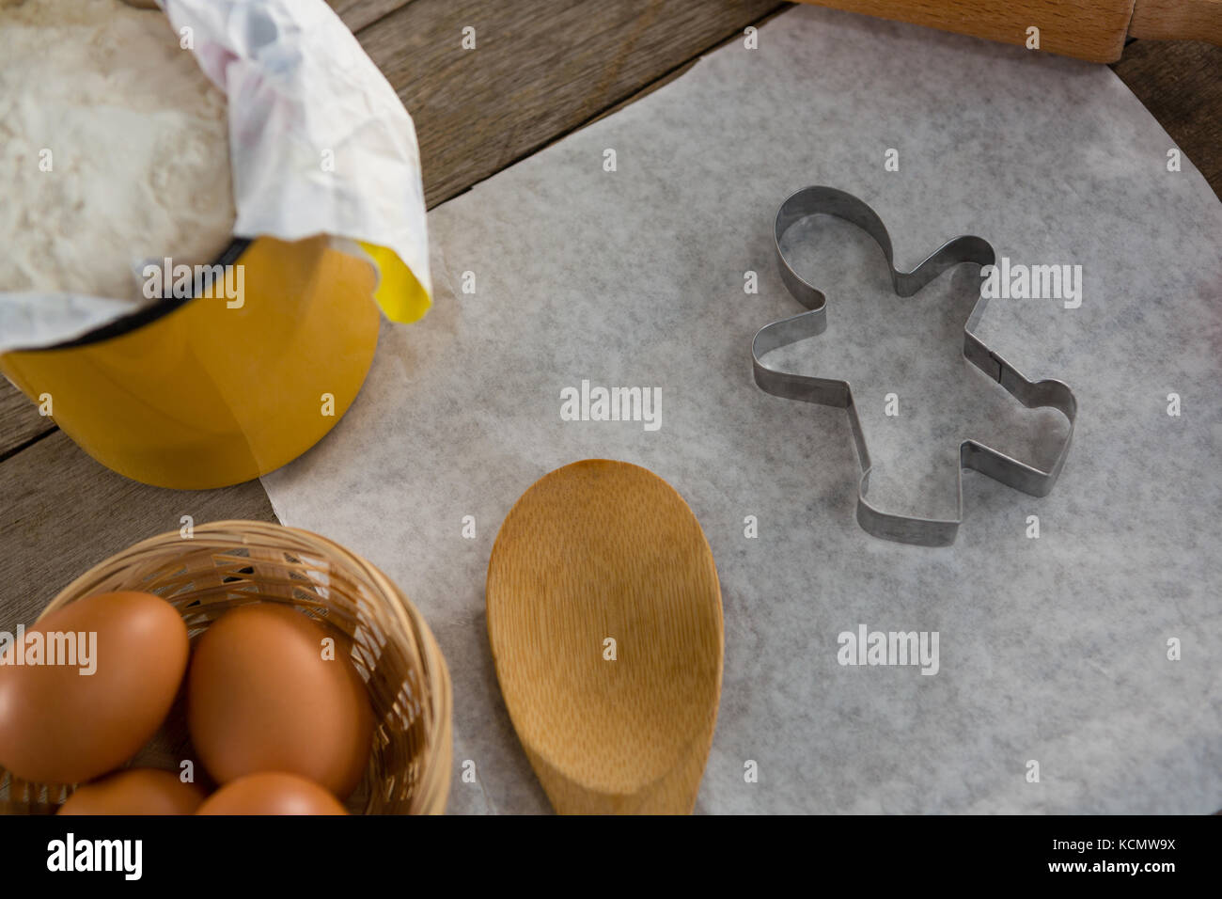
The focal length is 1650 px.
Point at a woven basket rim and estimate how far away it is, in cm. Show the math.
Position in the image: (337, 559)
Edges: (162, 533), (451, 699)
Size in pixels = √((451 − 162)² + (699 − 533)²) = 333 px
Actual size ≈ 7.8 cm
Depth = focal length × actual size / size in pixels = 1650 × 7.8 / 333 = 38.6 cm
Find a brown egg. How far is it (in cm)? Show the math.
Position in the image: (277, 701)
Edges: (199, 639), (363, 769)
Size in pixels = √((363 − 199)² + (769 − 639)²) = 209 px
Actual size ≈ 4.8 cm
Depth = focal length × actual size / size in pixels = 1650 × 4.8 / 209 = 37.9 cm
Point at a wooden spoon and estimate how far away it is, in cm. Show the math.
Position in the image: (609, 638)
Edges: (587, 462), (628, 812)
Size in pixels = √((628 − 587)² + (812 − 462)²) = 352 px
Actual size ≈ 9.1 cm
Depth = focal length × actual size / size in pixels = 1650 × 9.1 / 352 = 42.7 cm
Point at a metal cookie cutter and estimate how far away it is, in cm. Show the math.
Position in the image: (844, 393)
Edges: (781, 204), (1033, 496)
Size in pixels = √((1033 − 781)² + (496 − 204)²) = 386 px
Actual size ≈ 10.7 cm
Depth = focal length × actual size / size in pixels = 1650 × 10.7 / 386 = 45.7 cm
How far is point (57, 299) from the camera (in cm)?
37.0
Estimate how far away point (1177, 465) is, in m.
0.45
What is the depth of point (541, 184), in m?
0.49
